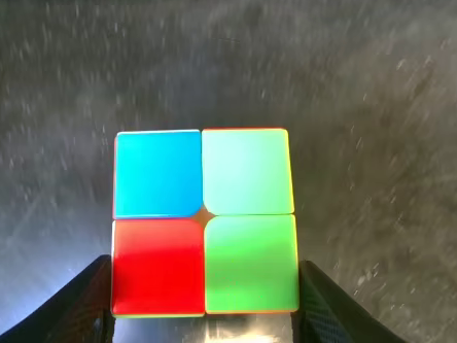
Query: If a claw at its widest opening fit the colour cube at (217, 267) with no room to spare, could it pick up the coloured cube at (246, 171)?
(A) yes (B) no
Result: (A) yes
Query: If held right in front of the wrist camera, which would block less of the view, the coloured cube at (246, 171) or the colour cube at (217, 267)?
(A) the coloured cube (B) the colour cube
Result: (A) the coloured cube
